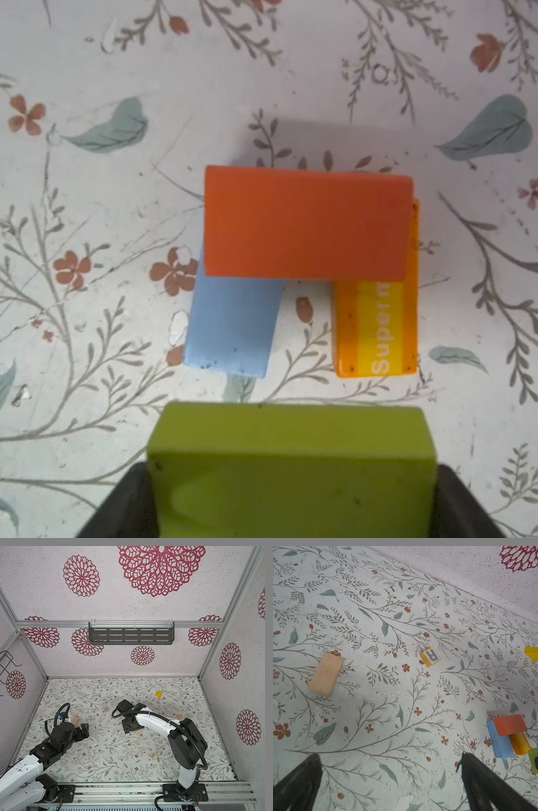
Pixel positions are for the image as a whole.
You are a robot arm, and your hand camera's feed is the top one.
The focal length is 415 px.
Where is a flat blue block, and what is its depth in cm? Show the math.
Location: (234, 328)
Edges: (190, 313), (274, 331)
Apparent span = √((274 − 190)² + (331 − 313)²) = 86 px
True span ≈ 2.8 cm
Depth = focal length × true span ÷ apparent span = 415 × 2.8 ÷ 86 = 13.5 cm
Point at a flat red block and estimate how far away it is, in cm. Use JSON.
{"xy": [307, 222], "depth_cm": 11.8}
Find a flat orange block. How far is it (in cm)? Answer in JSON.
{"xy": [378, 328], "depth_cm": 14.1}
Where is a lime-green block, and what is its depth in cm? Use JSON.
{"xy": [290, 502], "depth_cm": 8.6}
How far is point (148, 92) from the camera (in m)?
0.138
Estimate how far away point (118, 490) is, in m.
0.082
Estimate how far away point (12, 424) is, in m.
0.154
